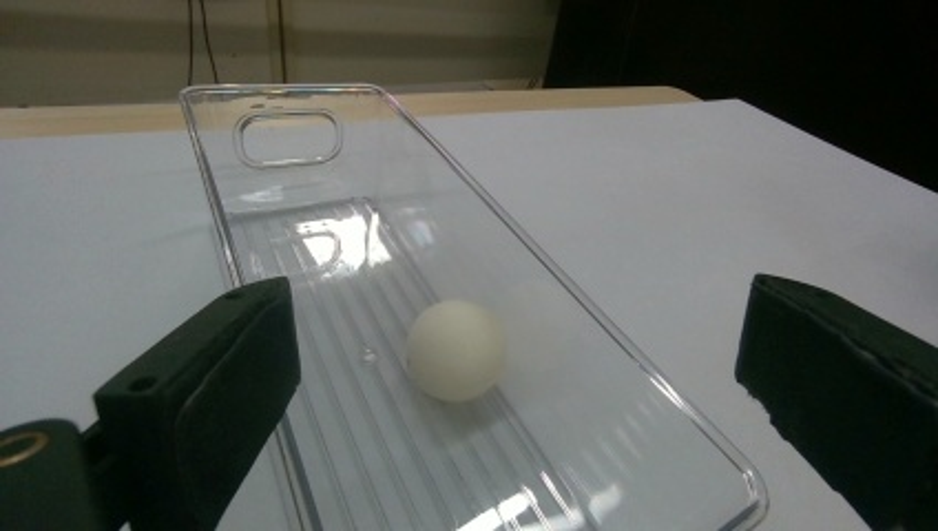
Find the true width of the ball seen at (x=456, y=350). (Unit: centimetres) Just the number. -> 4.0
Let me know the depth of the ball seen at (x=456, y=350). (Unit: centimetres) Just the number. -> 18.4
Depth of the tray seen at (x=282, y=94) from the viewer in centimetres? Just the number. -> 24.6
